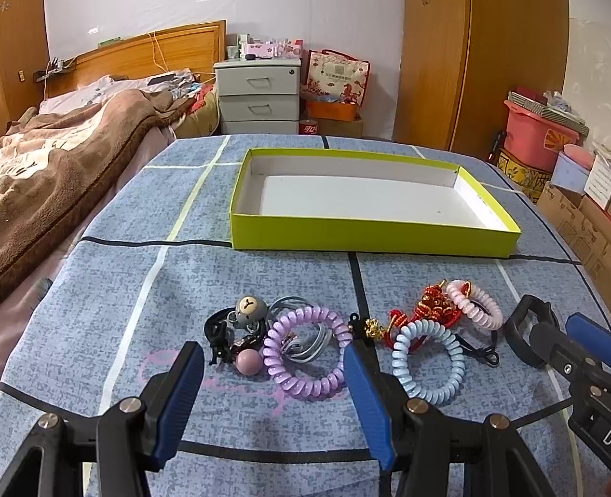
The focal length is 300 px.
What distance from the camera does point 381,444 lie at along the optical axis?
0.07 metres

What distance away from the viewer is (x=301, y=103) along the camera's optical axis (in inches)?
58.35

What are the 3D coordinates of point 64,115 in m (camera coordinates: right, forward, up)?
(-1.293, 1.114, 0.782)

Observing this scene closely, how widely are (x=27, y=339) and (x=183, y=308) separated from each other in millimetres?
133

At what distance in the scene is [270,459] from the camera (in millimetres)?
116

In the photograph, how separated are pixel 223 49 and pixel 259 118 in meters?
0.58

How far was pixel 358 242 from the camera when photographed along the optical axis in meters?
0.24

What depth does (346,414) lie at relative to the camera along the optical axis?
13.8cm

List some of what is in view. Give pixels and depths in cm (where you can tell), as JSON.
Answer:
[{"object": "table", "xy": [123, 305], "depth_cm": 18.0}, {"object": "purple coil band", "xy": [308, 353]}, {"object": "yellow-green tray", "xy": [373, 240], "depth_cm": 23.5}, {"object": "bed", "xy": [2, 208]}, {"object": "light-blue coil band", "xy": [429, 363]}, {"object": "pink coil band", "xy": [475, 305]}]

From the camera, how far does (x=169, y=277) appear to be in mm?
209

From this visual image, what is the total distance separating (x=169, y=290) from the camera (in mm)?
198

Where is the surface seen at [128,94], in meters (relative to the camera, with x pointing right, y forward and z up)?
(-0.593, 0.799, 0.554)

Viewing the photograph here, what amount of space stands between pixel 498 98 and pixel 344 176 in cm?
103.3

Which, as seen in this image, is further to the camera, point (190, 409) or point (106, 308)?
point (106, 308)

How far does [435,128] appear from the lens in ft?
3.77

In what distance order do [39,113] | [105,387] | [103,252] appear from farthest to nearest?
[39,113] → [103,252] → [105,387]

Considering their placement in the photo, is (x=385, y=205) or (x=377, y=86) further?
(x=377, y=86)

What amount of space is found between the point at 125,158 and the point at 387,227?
64.9 centimetres
